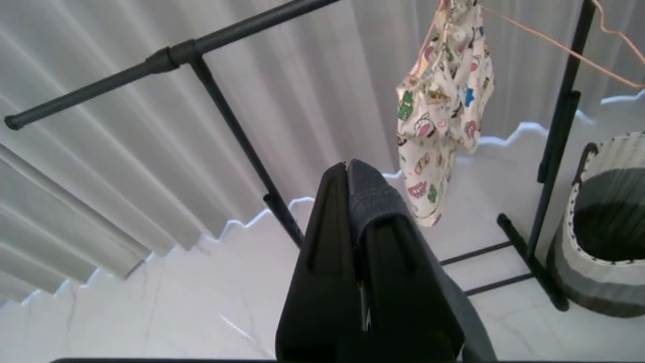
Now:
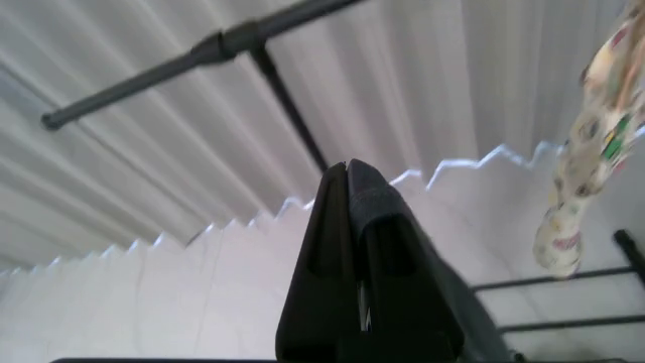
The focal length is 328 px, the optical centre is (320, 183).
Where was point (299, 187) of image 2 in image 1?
[240, 207]
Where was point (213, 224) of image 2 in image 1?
[153, 252]
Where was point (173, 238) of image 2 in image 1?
[110, 271]
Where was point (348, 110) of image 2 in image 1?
[278, 131]
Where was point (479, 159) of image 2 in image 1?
[395, 172]
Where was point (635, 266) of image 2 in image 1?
[512, 240]
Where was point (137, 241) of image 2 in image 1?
[68, 281]
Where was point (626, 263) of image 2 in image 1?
[506, 239]
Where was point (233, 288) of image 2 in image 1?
[175, 313]
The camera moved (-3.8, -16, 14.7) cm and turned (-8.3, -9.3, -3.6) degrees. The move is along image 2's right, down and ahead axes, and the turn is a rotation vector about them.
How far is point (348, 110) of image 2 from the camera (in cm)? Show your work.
In image 1: (278, 131)
Lens distortion: small
With the camera's turn undone = (278, 131) rotated by (8.3, 9.3, 3.6) degrees = (336, 80)
Disparity in y = 80 - 110 = -30 px
Pixels from centre = 80 - 183 = -103 px
Depth = (focal length × move down - pixels from centre × move ahead) / disparity = (328 × (-16) - (-103) × 14.7) / (-30) = (-5248 - (-1514.1)) / (-30) = -3733.9 / (-30) = 124.5 cm
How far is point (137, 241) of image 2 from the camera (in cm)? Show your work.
In image 1: (68, 281)
Lens distortion: small
With the camera's turn undone = (68, 281) rotated by (8.3, 9.3, 3.6) degrees = (146, 212)
Disparity in y = 212 - 241 = -29 px
Pixels from centre = 212 - 183 = 29 px
Depth = (focal length × move down - pixels from centre × move ahead) / disparity = (328 × (-16) - 29 × 14.7) / (-29) = (-5248 - 426.3) / (-29) = -5674.3 / (-29) = 195.7 cm
